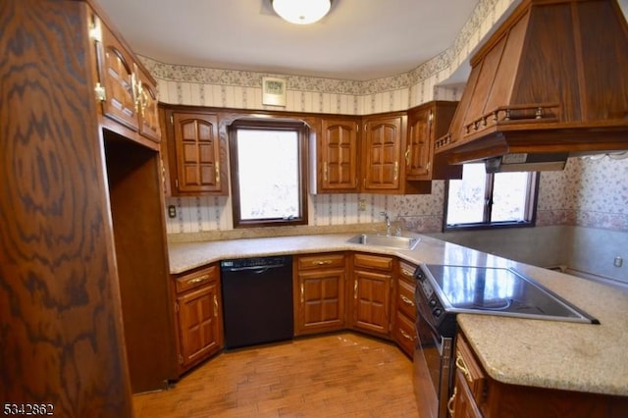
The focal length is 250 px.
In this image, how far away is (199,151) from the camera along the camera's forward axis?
7.67ft

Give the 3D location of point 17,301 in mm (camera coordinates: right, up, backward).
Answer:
(-1032, -322, -882)

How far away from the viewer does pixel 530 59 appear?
1164 millimetres

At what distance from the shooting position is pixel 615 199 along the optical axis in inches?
128

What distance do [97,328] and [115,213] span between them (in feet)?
3.04

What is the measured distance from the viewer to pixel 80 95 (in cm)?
89

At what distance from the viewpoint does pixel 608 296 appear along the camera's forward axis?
51.3 inches

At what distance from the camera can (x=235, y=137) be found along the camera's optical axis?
104 inches

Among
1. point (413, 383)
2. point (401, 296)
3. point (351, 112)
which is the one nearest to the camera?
point (413, 383)

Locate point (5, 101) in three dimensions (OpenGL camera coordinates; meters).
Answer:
(-1.02, 0.35, -0.84)

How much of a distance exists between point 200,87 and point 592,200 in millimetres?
5081

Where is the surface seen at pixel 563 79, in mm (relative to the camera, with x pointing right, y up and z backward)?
(1099, 568, -1116)

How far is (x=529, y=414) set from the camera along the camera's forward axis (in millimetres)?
849

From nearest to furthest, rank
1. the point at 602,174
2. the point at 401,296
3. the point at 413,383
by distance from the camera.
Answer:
the point at 413,383 < the point at 401,296 < the point at 602,174

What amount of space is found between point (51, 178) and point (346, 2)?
1717 mm

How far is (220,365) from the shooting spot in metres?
2.11

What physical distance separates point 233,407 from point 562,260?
15.6 ft

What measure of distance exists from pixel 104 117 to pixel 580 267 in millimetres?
5441

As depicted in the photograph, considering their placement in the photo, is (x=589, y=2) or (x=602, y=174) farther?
(x=602, y=174)

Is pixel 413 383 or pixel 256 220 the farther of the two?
pixel 256 220

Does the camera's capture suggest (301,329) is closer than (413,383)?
No

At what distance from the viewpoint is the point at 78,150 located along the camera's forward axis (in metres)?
0.90

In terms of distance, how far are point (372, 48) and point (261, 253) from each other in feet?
6.37
